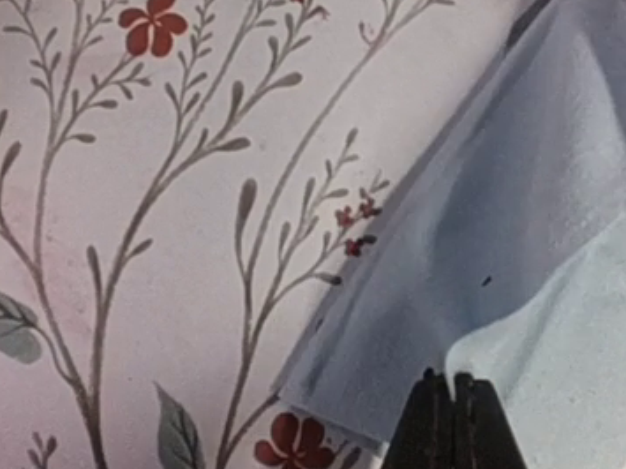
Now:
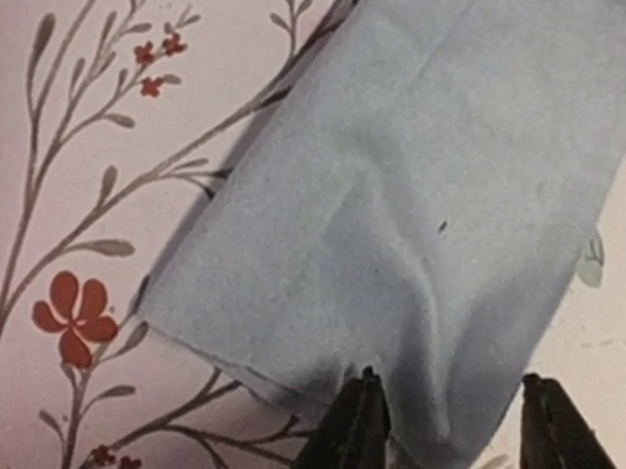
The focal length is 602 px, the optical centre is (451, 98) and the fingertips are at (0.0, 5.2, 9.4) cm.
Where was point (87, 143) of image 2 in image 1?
[299, 300]
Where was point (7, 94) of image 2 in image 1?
[216, 256]
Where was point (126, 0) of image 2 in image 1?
[322, 167]
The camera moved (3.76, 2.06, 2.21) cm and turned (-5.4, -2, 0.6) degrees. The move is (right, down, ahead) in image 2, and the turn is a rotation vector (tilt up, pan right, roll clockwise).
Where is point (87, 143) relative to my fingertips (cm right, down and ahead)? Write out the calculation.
In image 1: (299, 300)
Lens distortion: too large to triangulate
Depth ≈ 9.0 cm
Right of the camera ≈ -6.2 cm
Down from the camera ≈ 0.8 cm
From the fingertips = (right, down, depth) - fingertips = (-6.2, 0.8, 9.0) - (0.0, 5.2, 9.4) = (-6.2, -4.4, -0.4) cm
Would closing now pinch that exact spot? no
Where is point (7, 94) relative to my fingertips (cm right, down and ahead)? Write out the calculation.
In image 1: (216, 256)
Lens distortion: too large to triangulate
Depth ≈ 8.6 cm
Right of the camera ≈ -7.8 cm
Down from the camera ≈ -0.1 cm
From the fingertips = (right, down, depth) - fingertips = (-7.8, -0.1, 8.6) - (0.0, 5.2, 9.4) = (-7.8, -5.3, -0.8) cm
Would closing now pinch that exact spot? no
